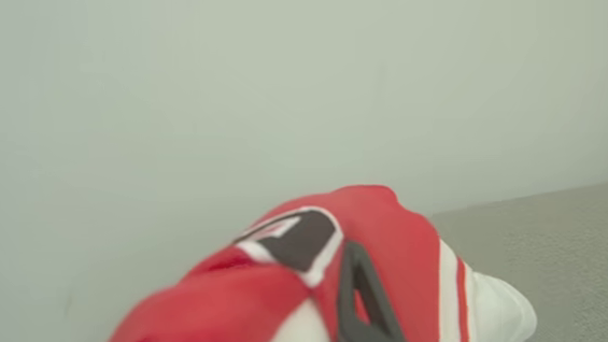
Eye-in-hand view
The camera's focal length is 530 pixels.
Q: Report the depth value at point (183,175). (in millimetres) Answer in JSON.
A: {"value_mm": 800}
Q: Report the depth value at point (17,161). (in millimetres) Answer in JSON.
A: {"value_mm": 734}
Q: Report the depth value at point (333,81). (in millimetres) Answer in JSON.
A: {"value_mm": 813}
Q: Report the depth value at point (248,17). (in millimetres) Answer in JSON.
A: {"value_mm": 754}
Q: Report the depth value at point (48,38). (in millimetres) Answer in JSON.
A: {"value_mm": 701}
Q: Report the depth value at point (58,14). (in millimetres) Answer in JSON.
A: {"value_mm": 697}
